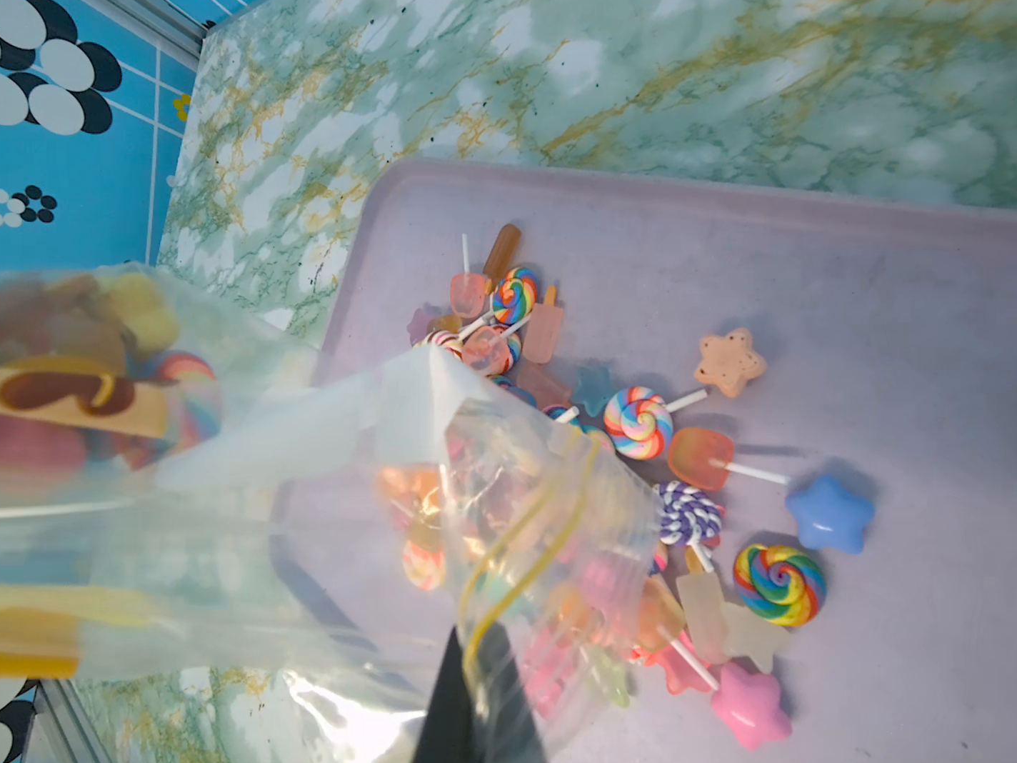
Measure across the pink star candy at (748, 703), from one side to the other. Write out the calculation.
Physical size ~ 2.2 cm
Edge pixels: (717, 714), (781, 692)
Size in the image = sqrt((781 - 717)**2 + (714 - 692)**2) = 68 px
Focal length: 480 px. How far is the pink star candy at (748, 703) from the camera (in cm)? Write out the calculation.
Depth = focal length * physical size / size in the image = 480 * 2.2 / 68 = 15.5 cm
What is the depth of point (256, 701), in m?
0.336
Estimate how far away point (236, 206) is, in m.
0.454
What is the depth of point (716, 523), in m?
0.179
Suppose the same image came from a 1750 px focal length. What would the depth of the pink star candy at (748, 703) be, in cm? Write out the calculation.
Depth = focal length * physical size / size in the image = 1750 * 2.2 / 68 = 56.6 cm
